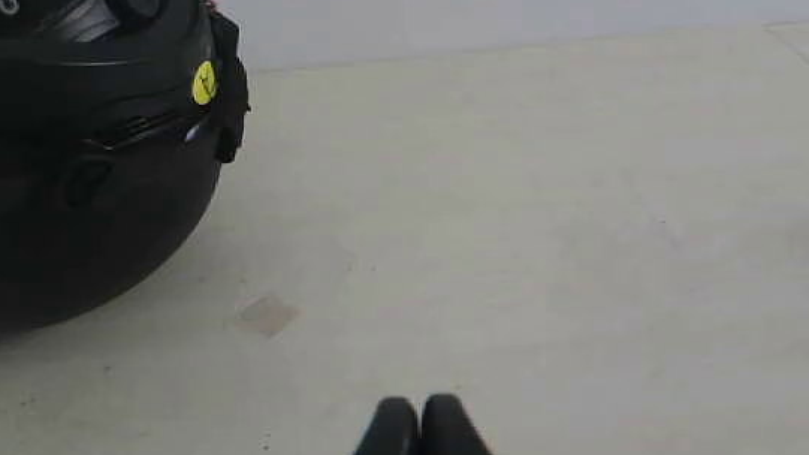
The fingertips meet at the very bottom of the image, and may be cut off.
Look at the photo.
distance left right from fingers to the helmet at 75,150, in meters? From here, 0.14 m to the left.
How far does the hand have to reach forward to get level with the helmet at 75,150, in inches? 8 in forward.
